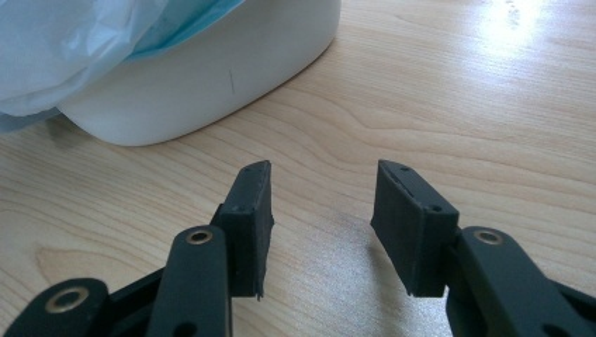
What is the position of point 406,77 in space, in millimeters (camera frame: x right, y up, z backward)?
(62, 51, -171)

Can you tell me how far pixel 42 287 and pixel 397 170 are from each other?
0.142 metres

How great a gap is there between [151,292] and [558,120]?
0.585 ft

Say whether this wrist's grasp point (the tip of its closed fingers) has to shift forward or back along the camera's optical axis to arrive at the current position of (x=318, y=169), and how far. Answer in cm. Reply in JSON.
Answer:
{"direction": "forward", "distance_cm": 2.9}

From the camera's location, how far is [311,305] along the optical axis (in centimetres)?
10.6

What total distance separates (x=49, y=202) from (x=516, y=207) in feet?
0.680

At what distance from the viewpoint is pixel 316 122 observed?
15.9 centimetres

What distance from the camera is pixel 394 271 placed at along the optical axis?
4.32 inches

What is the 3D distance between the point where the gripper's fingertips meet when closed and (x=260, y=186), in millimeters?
34

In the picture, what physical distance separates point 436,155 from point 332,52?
0.097 meters

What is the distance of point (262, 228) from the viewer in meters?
0.081

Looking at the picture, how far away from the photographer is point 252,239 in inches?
2.82

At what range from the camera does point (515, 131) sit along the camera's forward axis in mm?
140

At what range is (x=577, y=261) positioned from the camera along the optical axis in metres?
0.104

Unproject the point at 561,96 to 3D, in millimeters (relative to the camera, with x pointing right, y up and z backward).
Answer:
(131, 36, -150)

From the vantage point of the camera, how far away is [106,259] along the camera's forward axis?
0.410 ft

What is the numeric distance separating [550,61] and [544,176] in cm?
8.3

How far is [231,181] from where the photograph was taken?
142mm

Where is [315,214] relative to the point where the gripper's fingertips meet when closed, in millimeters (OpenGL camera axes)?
(-1, -13, -15)

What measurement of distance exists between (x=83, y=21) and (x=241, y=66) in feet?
0.224

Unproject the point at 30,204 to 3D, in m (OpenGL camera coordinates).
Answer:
(-0.130, -0.018, -0.147)

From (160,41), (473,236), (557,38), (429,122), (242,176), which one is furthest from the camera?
(557,38)

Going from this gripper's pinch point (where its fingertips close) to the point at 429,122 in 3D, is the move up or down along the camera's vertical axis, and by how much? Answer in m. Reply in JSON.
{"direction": "up", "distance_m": 0.029}

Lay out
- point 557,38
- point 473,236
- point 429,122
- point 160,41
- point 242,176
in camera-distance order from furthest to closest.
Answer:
point 557,38 > point 429,122 > point 160,41 > point 242,176 > point 473,236

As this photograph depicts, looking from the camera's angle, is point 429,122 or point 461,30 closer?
point 429,122

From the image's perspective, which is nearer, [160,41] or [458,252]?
[458,252]

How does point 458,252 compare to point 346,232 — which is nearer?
point 458,252
